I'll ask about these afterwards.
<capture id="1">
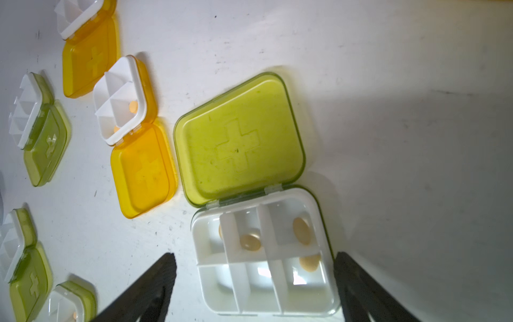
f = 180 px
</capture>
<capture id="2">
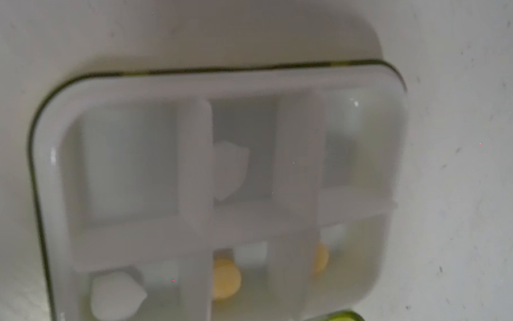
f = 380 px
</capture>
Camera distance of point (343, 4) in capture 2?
11.2 cm.
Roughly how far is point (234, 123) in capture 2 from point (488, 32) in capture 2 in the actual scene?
9.1 cm.
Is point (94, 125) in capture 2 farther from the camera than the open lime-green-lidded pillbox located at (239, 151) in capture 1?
No.
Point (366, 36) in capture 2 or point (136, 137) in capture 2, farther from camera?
Point (366, 36) in capture 2.
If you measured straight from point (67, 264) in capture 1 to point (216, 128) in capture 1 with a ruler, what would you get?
27.4 cm.
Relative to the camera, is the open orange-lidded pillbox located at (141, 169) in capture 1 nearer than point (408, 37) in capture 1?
No.
